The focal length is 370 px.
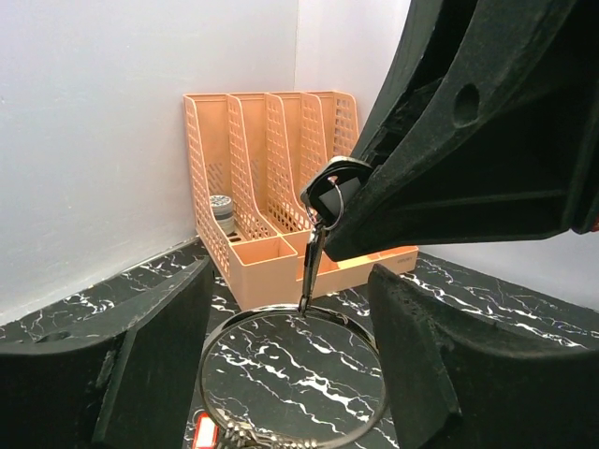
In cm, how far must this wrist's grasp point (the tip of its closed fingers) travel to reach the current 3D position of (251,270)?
36.1

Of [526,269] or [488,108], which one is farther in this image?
[526,269]

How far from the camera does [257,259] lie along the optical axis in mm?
569

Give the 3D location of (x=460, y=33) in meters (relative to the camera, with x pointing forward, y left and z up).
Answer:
(0.092, -0.043, 0.049)

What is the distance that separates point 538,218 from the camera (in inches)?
4.46

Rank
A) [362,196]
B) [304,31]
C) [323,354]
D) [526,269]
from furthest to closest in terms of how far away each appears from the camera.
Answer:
[304,31], [526,269], [323,354], [362,196]

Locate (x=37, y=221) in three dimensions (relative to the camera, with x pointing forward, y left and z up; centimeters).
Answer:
(53.4, 37.5, 0.9)

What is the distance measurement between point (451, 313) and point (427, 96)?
0.197 ft

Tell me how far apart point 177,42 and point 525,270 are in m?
0.74

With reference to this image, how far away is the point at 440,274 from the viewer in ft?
2.14

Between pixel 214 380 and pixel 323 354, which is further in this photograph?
pixel 323 354

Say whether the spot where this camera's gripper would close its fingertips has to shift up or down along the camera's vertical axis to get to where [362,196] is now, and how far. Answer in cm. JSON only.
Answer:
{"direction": "up", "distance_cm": 2.9}

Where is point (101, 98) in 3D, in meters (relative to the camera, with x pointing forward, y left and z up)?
(0.561, 0.295, 0.198)

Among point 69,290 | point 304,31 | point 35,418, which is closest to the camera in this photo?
point 35,418

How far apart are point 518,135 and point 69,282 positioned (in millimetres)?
651

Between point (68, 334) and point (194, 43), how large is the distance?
687 millimetres

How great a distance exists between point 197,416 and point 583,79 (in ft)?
1.38

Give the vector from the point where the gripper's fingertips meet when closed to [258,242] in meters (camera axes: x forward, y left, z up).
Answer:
(0.415, 0.050, -0.005)

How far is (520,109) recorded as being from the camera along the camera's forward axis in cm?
9.4

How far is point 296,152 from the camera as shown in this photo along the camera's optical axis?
80.0 centimetres

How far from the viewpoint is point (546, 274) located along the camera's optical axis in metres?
0.64

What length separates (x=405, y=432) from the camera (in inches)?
3.88

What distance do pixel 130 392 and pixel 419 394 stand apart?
0.07 m

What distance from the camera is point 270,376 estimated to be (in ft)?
1.44

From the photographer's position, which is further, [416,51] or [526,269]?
[526,269]

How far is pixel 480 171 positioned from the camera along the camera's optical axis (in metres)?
0.11

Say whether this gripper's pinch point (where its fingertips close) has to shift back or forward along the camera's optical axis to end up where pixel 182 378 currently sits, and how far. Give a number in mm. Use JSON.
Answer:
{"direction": "back", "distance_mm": 38}
